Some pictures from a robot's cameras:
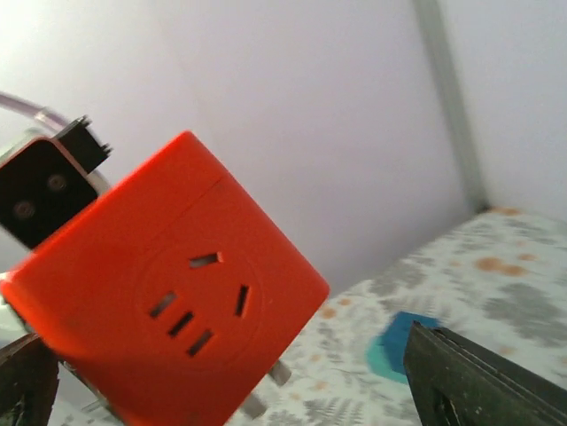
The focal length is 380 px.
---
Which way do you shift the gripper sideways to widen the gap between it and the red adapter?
Right.
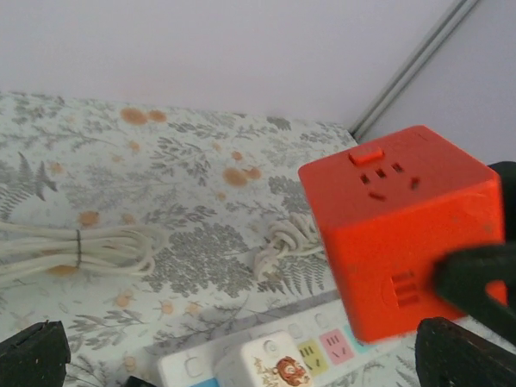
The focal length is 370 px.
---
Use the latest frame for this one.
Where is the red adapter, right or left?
Right.
